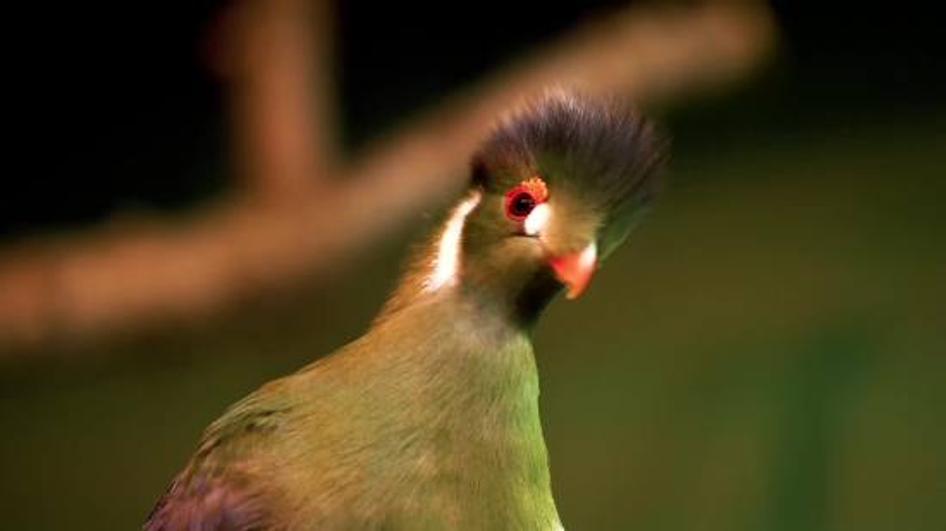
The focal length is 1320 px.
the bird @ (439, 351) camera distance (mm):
447
